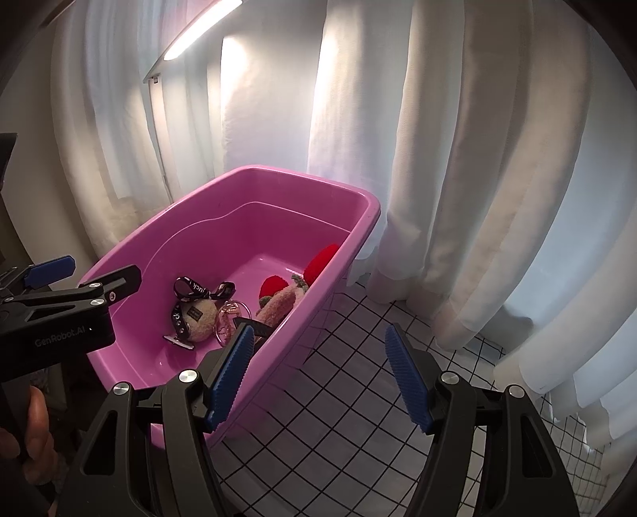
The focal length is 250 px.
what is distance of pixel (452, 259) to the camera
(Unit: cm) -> About 29.9 cm.
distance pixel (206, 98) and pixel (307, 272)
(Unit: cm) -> About 53.3 cm.
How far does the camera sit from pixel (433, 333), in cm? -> About 37.5 cm.
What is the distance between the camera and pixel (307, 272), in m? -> About 0.304 m.
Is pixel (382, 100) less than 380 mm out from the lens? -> Yes.
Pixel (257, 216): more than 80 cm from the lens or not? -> No.
